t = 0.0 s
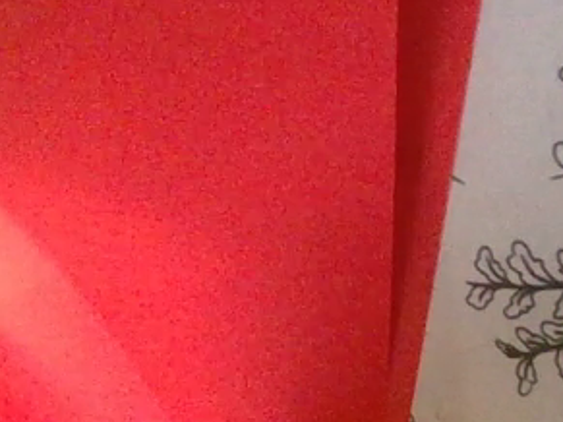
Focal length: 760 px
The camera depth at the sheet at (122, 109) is 9.3 cm.
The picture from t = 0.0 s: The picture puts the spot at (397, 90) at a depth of 7.2 cm.
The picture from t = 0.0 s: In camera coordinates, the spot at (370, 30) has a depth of 7.3 cm.
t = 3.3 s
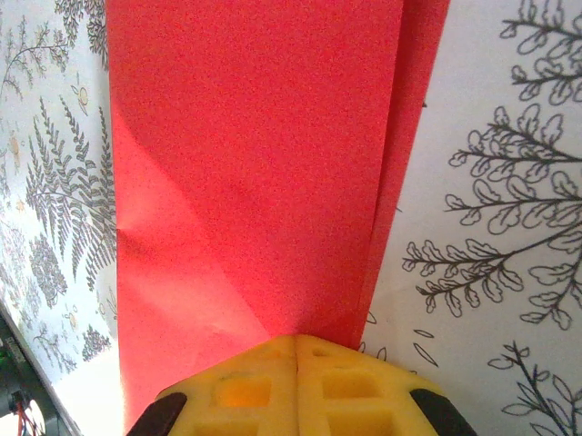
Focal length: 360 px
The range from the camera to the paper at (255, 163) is 8.9 cm.
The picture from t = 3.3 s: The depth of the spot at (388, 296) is 7.4 cm.
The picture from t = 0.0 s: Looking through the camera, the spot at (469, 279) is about 7.2 cm away.
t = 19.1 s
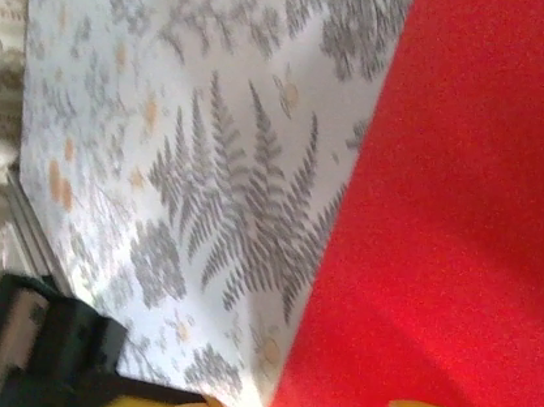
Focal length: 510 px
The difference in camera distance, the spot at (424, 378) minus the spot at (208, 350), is -10.9 cm.
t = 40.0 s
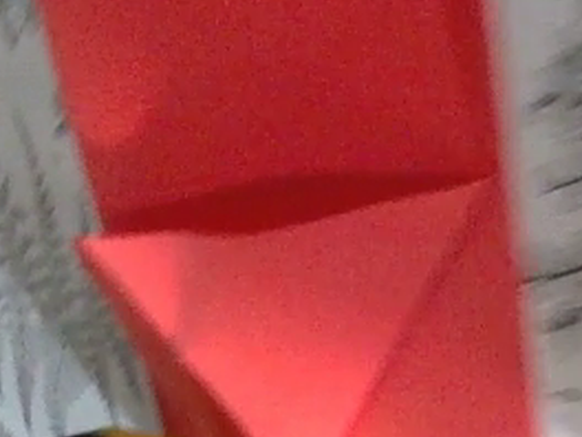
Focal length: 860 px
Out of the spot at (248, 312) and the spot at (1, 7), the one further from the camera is the spot at (1, 7).
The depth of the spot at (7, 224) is 22.5 cm.
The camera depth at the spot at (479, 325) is 10.9 cm.
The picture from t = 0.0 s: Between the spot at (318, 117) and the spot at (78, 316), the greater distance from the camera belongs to the spot at (78, 316).
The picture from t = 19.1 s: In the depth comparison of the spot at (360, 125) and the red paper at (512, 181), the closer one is the red paper at (512, 181).
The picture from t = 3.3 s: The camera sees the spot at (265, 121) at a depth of 8.4 cm.
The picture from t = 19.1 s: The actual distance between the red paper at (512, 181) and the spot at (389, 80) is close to 4.9 cm.
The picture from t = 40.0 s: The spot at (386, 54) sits 10.8 cm from the camera.
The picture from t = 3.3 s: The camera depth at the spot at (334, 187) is 7.6 cm.
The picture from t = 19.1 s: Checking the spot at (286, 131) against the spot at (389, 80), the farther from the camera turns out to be the spot at (286, 131).
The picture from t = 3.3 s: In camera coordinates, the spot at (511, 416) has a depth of 6.3 cm.
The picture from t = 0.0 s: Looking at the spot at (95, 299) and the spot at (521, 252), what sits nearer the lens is the spot at (521, 252).
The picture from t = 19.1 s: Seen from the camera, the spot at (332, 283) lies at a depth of 16.9 cm.
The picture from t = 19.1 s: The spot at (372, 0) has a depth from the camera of 15.6 cm.
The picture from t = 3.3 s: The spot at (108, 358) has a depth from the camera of 19.2 cm.
